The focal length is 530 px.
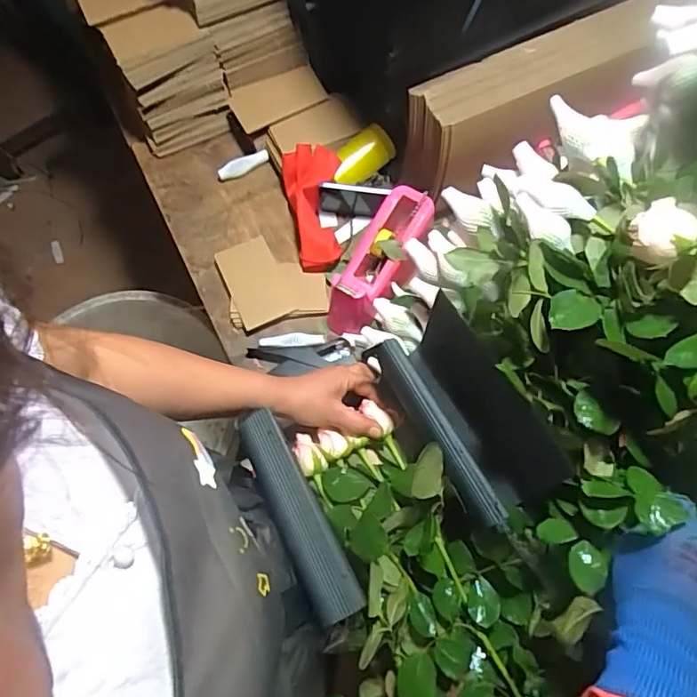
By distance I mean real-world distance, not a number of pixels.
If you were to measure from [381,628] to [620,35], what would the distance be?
750 millimetres

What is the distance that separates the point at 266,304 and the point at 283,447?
0.30 meters

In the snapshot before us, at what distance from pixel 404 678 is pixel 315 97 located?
83.4 cm

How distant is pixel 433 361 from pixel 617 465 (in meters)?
0.23

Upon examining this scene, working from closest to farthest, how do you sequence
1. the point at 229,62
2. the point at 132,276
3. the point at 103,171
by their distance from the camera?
the point at 229,62 → the point at 103,171 → the point at 132,276

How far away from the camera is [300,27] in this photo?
0.87 metres

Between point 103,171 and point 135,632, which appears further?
point 103,171

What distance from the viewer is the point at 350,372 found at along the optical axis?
652 millimetres

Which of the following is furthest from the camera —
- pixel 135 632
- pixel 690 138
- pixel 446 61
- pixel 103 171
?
pixel 103 171

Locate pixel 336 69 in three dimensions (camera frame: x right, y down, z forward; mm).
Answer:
(-18, -428, 819)

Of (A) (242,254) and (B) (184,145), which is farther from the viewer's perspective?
(B) (184,145)

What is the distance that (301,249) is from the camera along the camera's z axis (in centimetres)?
77.7

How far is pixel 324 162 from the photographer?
800 mm

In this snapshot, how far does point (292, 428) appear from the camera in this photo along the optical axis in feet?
2.08

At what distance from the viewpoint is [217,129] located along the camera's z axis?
3.042 feet

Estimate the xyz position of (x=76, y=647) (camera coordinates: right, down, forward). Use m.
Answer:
(-0.113, 0.124, 0.221)

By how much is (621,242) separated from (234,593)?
1.391 feet

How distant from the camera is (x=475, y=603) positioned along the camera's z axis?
54.2 cm

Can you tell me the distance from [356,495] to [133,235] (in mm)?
960

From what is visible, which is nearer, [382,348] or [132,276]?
[382,348]

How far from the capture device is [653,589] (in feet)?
1.25

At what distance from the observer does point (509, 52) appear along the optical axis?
26.36 inches

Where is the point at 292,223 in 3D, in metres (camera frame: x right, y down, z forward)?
(-0.091, -0.201, 0.859)
